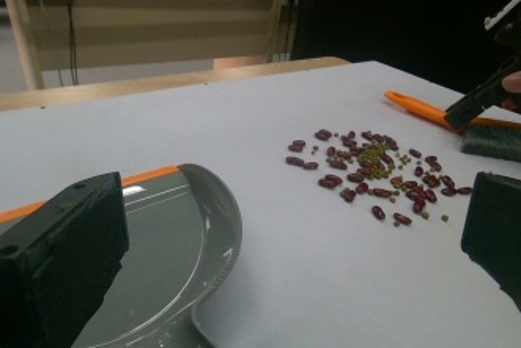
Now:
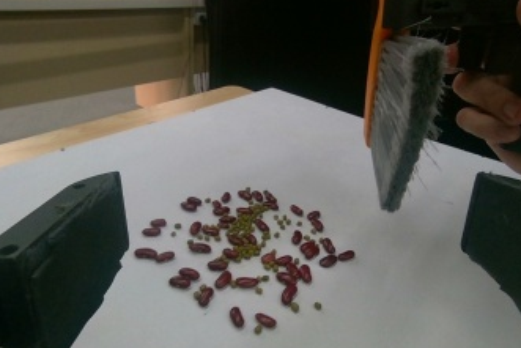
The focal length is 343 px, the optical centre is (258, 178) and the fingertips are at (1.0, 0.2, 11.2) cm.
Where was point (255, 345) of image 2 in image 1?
[396, 233]
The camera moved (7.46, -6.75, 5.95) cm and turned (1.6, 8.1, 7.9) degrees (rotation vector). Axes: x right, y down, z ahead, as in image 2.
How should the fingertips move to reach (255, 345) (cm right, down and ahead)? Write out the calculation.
Same point in image 1: (396, 233)
Lens distortion: small
With the camera's turn undone = (396, 233) rotated by (-1.6, -8.1, -7.9) degrees = (349, 225)
Parallax in y = 225 − 345 = -120 px
Pixels from centre = 225 − 178 = 47 px
Depth = (focal length × move down − pixels from centre × move ahead) ÷ parallax = (343 × (-6.75) − 47 × 5.95) ÷ (-120) = (-2315.25 − 279.65) ÷ (-120) = -2594.9 ÷ (-120) = 21.6 cm
Right of the camera = (x − centre x) × depth ÷ focal length = (255 − 258) × 21.6 ÷ 343 = -0.2 cm
Down from the camera = (y − centre y) × depth ÷ focal length = (345 − 178) × 21.6 ÷ 343 = 10.5 cm
From the fingertips = (right, down, depth) − fingertips = (-0.2, 10.5, 21.6) − (1.0, 0.2, 11.2) = (-1.2, 10.3, 10.4) cm
Between the fingers? no
